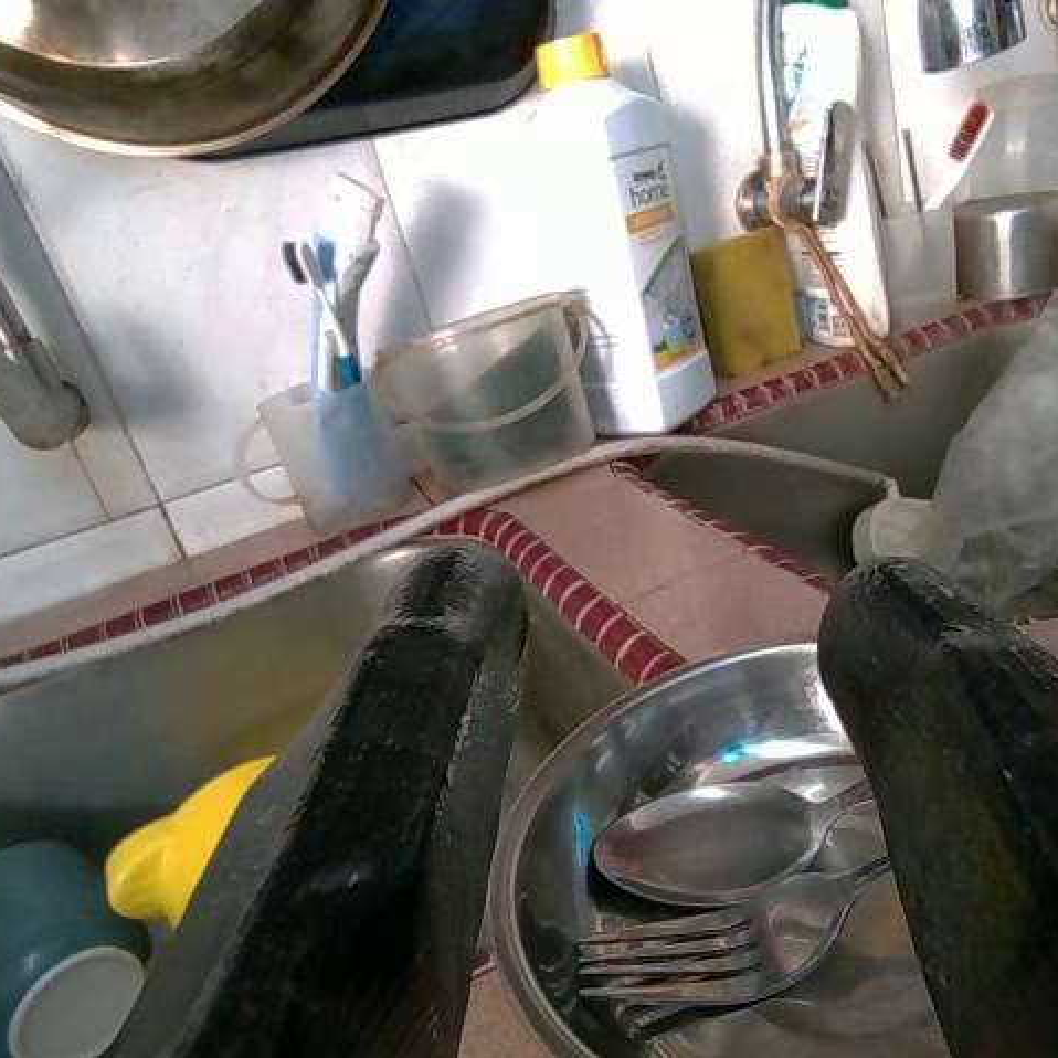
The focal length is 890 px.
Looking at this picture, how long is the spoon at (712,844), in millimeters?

Roughly 54 millimeters at its longest.

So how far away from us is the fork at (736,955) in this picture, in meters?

0.180 meters from the camera.

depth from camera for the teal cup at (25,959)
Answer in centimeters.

38.0 centimeters, roughly.

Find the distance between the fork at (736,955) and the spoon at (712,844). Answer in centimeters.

roughly 2.9 centimeters

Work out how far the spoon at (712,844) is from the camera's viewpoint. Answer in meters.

Around 0.206 meters.

